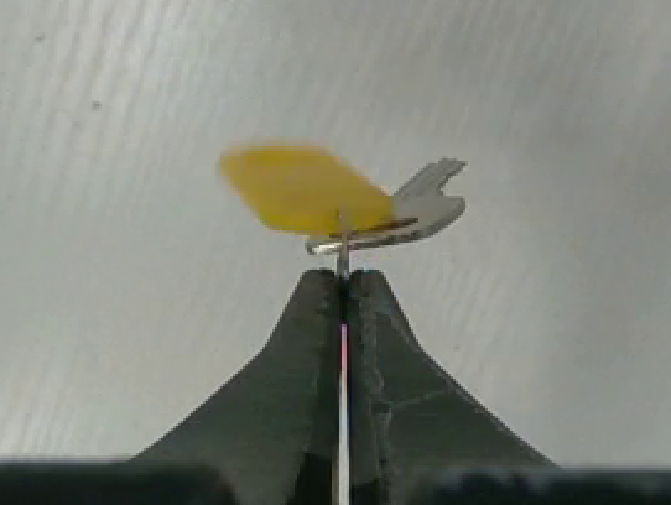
range to the spot at x=560, y=320	230 mm
distance from camera to the spot at x=194, y=30	220 mm
camera-to-spot at x=580, y=53 distance	205 mm
the spot at x=65, y=172–the spot at x=560, y=320 distance	126 mm
the spot at x=48, y=328 camera depth	259 mm
viewer distance to the spot at x=65, y=172	240 mm
